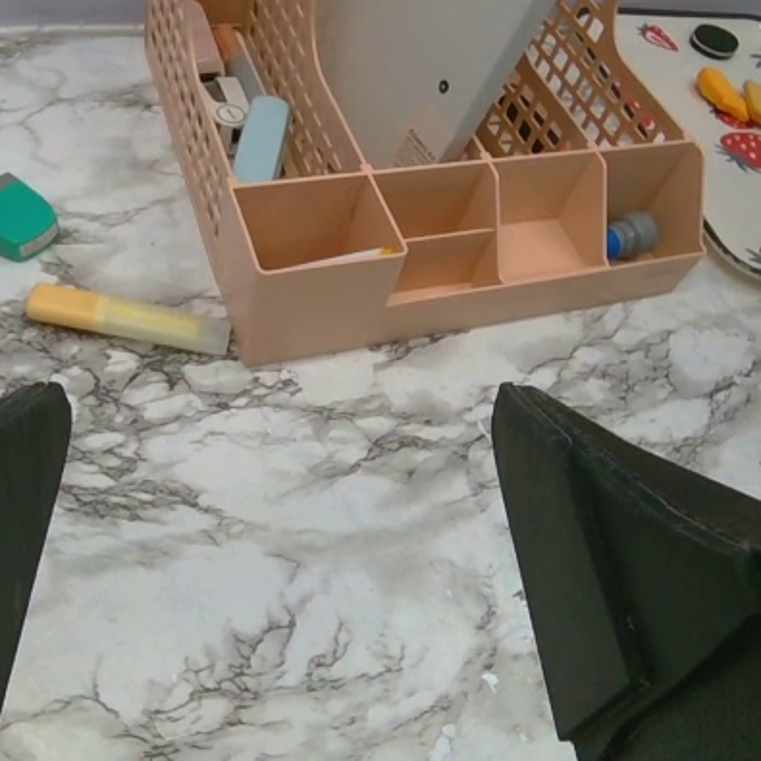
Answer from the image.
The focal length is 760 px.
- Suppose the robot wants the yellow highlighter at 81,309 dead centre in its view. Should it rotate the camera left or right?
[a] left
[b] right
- a
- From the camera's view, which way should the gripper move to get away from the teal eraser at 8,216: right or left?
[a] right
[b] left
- a
